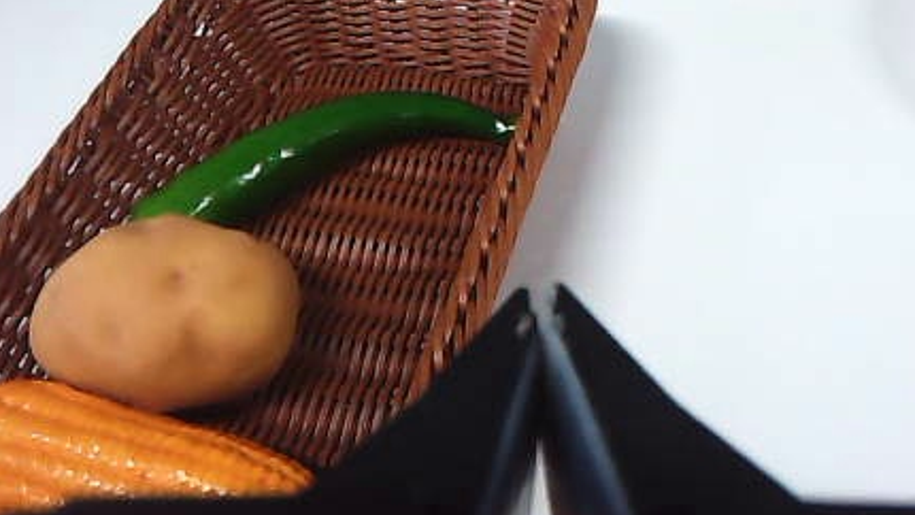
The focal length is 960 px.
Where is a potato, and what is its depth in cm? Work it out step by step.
Pixel: (173, 311)
Edges: (48, 280), (290, 346)
Span in the image = √((290 − 48)² + (346 − 280)²) = 251 px
Actual span ≈ 8.5 cm
Depth = focal length × actual span / span in the image = 960 × 8.5 / 251 = 32.5 cm
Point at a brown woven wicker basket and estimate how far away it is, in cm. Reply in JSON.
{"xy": [281, 24], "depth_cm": 47.1}
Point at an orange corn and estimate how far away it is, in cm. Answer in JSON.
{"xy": [30, 443], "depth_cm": 30.2}
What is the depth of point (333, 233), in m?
0.399
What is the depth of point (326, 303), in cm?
37.6
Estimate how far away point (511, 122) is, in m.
0.416
